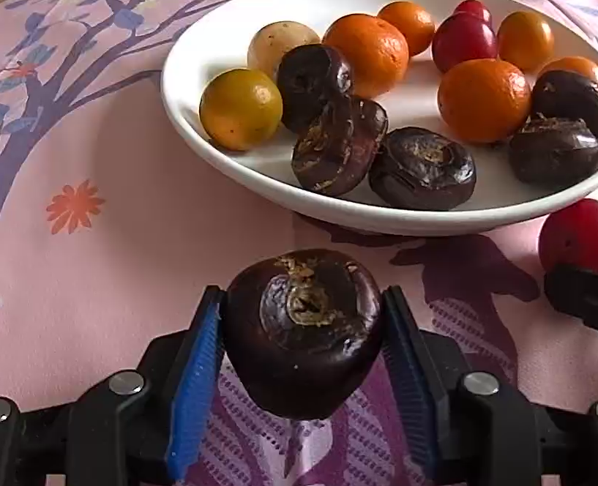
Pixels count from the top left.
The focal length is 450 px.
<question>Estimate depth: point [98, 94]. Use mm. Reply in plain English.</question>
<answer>From the look of it, point [98, 94] is 263 millimetres from the camera.</answer>
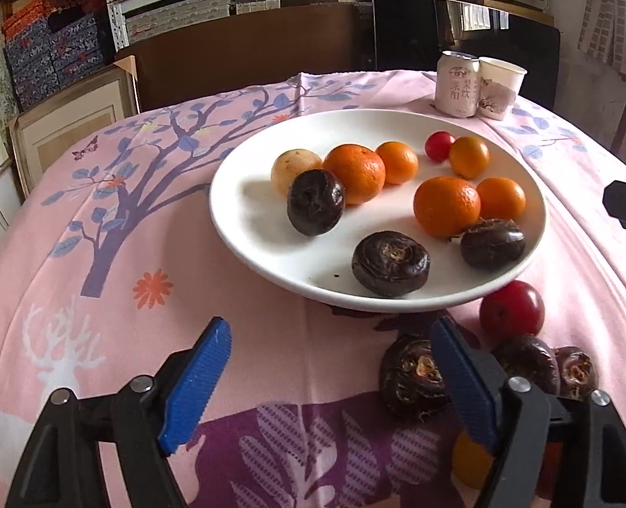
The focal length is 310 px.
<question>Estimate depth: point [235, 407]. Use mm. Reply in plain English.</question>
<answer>From the look of it, point [235, 407] is 141 millimetres from the camera.</answer>
